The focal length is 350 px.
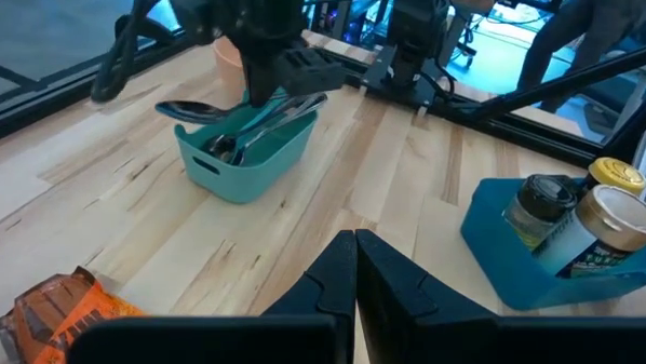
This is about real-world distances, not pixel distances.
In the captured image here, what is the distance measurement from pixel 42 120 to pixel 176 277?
276mm

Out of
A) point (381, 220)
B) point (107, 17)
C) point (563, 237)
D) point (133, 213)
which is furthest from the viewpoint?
point (107, 17)

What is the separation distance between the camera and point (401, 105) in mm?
608

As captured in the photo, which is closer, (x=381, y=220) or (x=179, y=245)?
(x=179, y=245)

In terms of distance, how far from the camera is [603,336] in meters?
0.04

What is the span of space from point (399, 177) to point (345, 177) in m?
0.07

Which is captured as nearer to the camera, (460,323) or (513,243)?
(460,323)

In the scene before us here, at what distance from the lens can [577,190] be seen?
326 millimetres

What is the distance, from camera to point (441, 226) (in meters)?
0.41

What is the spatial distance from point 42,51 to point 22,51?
98 millimetres

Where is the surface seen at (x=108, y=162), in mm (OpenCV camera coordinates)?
(-232, -21, 379)

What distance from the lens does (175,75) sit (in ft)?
1.77

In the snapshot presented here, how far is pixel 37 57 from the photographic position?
2.08 m

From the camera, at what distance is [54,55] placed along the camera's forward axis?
2139mm

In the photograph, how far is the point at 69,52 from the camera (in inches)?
86.37

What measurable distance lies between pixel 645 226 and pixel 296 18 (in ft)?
1.07

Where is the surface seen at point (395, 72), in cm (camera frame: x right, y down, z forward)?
(12.3, -18.4, 59.0)

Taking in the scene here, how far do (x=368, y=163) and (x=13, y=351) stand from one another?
38.0cm

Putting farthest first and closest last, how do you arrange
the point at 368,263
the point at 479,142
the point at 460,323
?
the point at 479,142 > the point at 368,263 > the point at 460,323

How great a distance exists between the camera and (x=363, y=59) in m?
0.71

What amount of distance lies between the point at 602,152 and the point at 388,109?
34.9cm

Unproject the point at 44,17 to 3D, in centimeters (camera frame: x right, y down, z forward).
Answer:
(-195.8, -115.6, 246.6)
